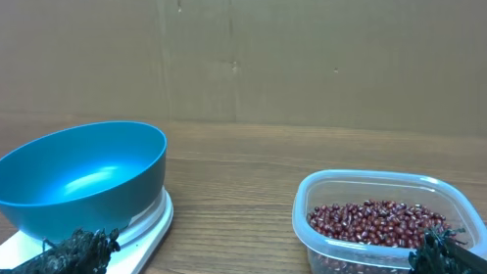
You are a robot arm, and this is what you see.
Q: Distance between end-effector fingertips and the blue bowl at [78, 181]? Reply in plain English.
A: The blue bowl is located 36.7cm from the end effector's fingertips.
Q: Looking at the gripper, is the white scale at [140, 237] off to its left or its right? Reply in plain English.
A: Aligning the TCP with the white scale requires a shift to the left.
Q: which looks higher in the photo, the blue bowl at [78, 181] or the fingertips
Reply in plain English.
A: The blue bowl at [78, 181] is higher in the photo.
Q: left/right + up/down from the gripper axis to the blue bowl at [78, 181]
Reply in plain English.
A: The sideways and vertical offset from the gripper's axis to the blue bowl at [78, 181] is 22.8cm to the left and 14.2cm down.
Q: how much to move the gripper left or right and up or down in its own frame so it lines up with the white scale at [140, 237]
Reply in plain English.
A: Aligning the claw with the white scale at [140, 237] in gripper coordinates takes 12.8cm to the left and 16.1cm down.
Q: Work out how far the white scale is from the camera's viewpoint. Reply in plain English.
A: From the lens, the white scale is about 32.4cm away.
